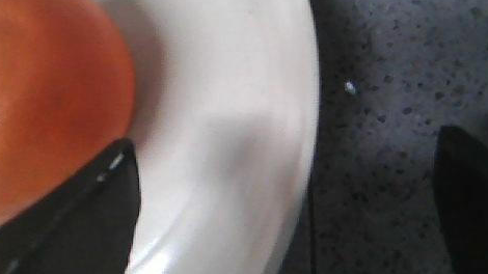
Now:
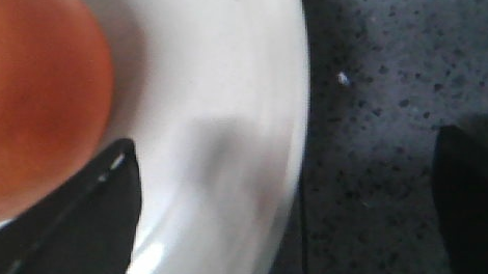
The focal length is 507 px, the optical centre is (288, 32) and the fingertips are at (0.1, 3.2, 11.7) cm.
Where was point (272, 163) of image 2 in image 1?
[283, 164]
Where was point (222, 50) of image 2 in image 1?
[236, 59]
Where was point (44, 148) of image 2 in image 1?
[72, 150]
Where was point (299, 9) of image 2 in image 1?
[310, 22]
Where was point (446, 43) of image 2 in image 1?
[447, 54]
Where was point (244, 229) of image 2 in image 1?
[257, 227]
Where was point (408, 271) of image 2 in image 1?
[411, 268]
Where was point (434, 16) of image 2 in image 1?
[435, 29]
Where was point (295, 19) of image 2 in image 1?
[306, 31]
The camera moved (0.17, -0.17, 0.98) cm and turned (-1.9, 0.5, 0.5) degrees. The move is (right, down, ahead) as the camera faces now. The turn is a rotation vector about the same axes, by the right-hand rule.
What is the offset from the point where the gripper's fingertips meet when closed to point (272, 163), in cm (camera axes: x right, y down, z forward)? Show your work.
In image 1: (283, 164)
Lens distortion: small
With the camera's turn undone = (283, 164) rotated by (1.9, -0.5, -0.5) degrees = (280, 146)
Shift in y = 146 - 163 = -17 px
Pixels from centre = 146 - 32 = 114 px
Depth = (focal length · move down - pixels from centre · move ahead) / shift = (507 · (-0.17) - 114 · 0.98) / (-17) = (-86.19 - 111.72) / (-17) = -197.91 / (-17) = 11.6 cm
Right of the camera = (x - centre x) · depth / focal length = (272 - 288) · 11.6 / 507 = -0.4 cm
Down from the camera = (y - centre y) · depth / focal length = (163 - 32) · 11.6 / 507 = 3.0 cm
Offset = (right, down, depth) - fingertips = (-0.4, 3.0, 11.6) - (0.1, 3.2, 11.7) = (-0.5, -0.2, -0.1) cm
If I closed now, would that point be between the fingertips? yes
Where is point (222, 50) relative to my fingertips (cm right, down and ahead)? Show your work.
In image 1: (236, 59)
Lens distortion: small
With the camera's turn undone = (236, 59) rotated by (1.9, -0.5, -0.5) degrees = (232, 43)
Shift in x = 232 - 222 = 10 px
Pixels from centre = 232 - 288 = -56 px
Depth = (focal length · move right - pixels from centre · move ahead) / shift = (507 · 0.17 - (-56) · 0.98) / 10 = (86.19 - (-54.88)) / 10 = 141.07 / 10 = 14.1 cm
Right of the camera = (x - centre x) · depth / focal length = (222 - 288) · 14.1 / 507 = -1.8 cm
Down from the camera = (y - centre y) · depth / focal length = (50 - 32) · 14.1 / 507 = 0.5 cm
Offset = (right, down, depth) - fingertips = (-1.8, 0.5, 14.1) - (0.1, 3.2, 11.7) = (-1.9, -2.7, 2.4) cm
If I closed now, would that point be between the fingertips? no
